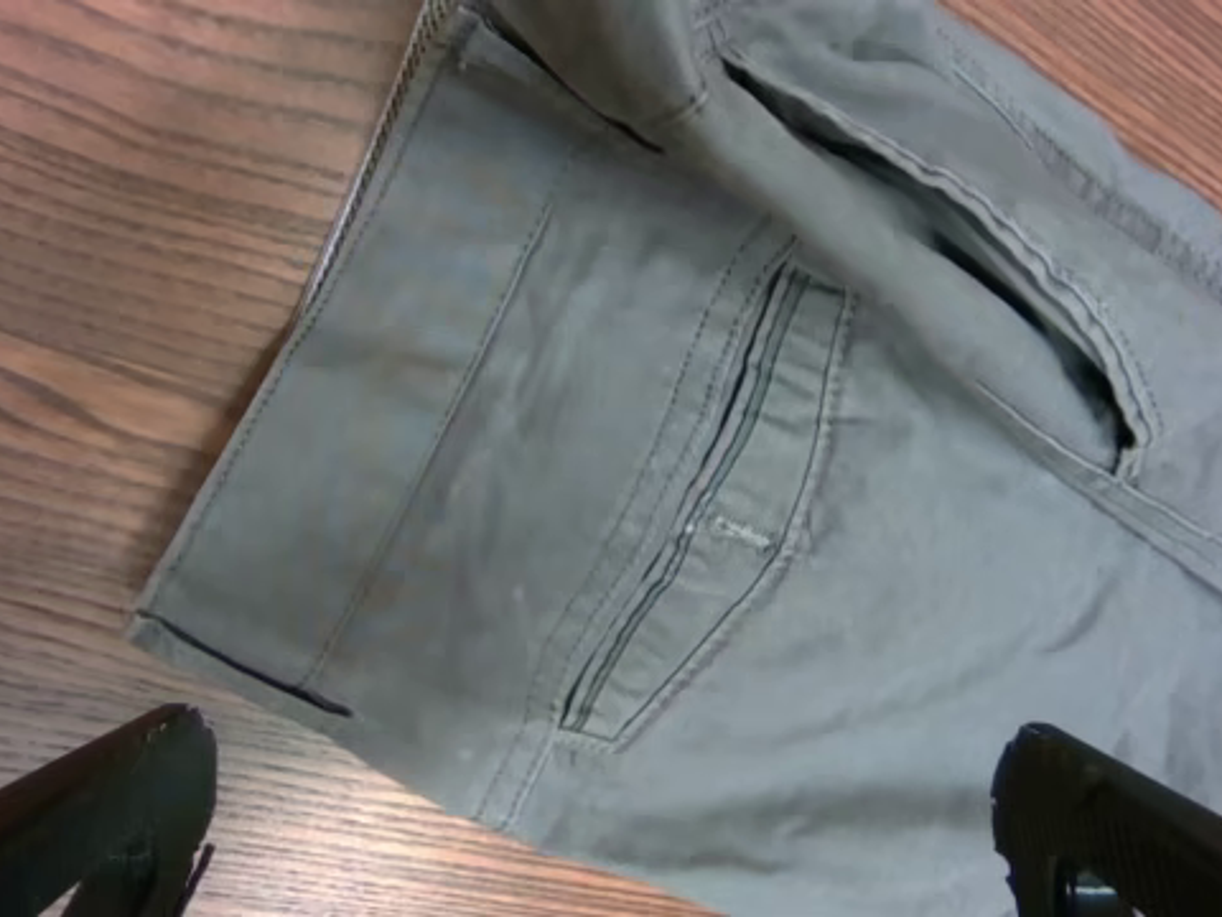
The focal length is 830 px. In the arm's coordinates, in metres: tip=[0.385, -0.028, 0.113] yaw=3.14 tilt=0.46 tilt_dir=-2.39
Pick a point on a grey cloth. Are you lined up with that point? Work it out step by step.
Grey cloth: at (808, 447)
Spot straight below the gripper: (443, 527)
Error right in the image ≈ 0.105 m
Error up in the image ≈ 0.017 m
Image right, in the arm's axes = (cos(yaw), sin(yaw)) = (cos(3.14), sin(3.14)) = (-1.000, 0.002)
Image up, in the arm's axes = (-sin(yaw), cos(yaw)) = (-0.002, -1.000)
Move = error right × image right + error up × image up = 0.105 × (-1.000, 0.002) + 0.017 × (-0.002, -1.000) = (-0.105, -0.017) m
New position = tip + move = (0.385, -0.028) + (-0.105, -0.017) = (0.280, -0.045) m
Length of the move = √((-0.105)² + (-0.017)²) = 0.106 m
Lined up (within 0.02 m)? 0.106 ≥ 0.02, so no
